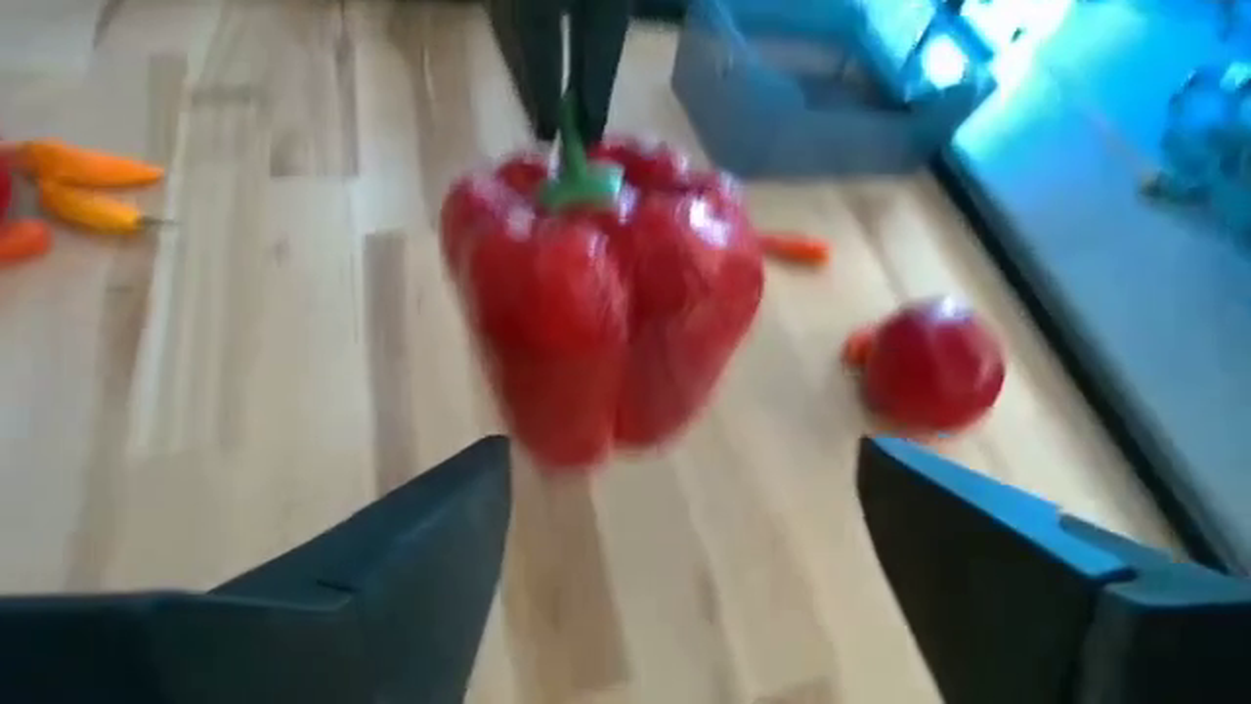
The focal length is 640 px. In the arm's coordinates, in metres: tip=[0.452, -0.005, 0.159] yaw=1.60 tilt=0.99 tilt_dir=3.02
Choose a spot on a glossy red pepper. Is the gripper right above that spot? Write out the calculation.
Glossy red pepper: at (610, 292)
Where the gripper would land: (563, 647)
Offset right in the image ≈ -0.018 m (as if seen from straight overhead; perspective puts the point's pixel right of the landing spot)
Offset up in the image ≈ 0.027 m
Image right, in the arm's axes = (cos(yaw), sin(yaw)) = (cos(1.60), sin(1.60)) = (-0.029, 1.000)
Image up, in the arm's axes = (-sin(yaw), cos(yaw)) = (-1.000, -0.029)
Move = offset right × image right + offset up × image up = -0.018 × (-0.029, 1.000) + 0.027 × (-1.000, -0.029) = (-0.026, -0.019) m
Target = tip + move = (0.452, -0.005) + (-0.026, -0.019) = (0.426, -0.024) m
Distance to move = √((-0.026)² + (-0.019)²) = 0.032 m
Lined up (within 0.02 m)? 0.032 ≥ 0.02, so no
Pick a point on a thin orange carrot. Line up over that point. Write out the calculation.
Thin orange carrot: at (63, 163)
Where the gripper would land: (563, 647)
Offset right in the image ≈ -0.244 m
Offset up in the image ≈ 0.183 m
Image right, in the arm's axes = (cos(yaw), sin(yaw)) = (cos(1.60), sin(1.60)) = (-0.029, 1.000)
Image up, in the arm's axes = (-sin(yaw), cos(yaw)) = (-1.000, -0.029)
Move = offset right × image right + offset up × image up = -0.244 × (-0.029, 1.000) + 0.183 × (-1.000, -0.029) = (-0.176, -0.249) m
Target = tip + move = (0.452, -0.005) + (-0.176, -0.249) = (0.276, -0.254) m
Distance to move = √((-0.176)² + (-0.249)²) = 0.305 m
Lined up before moving (within 0.02 m)? 0.305 ≥ 0.02, so no
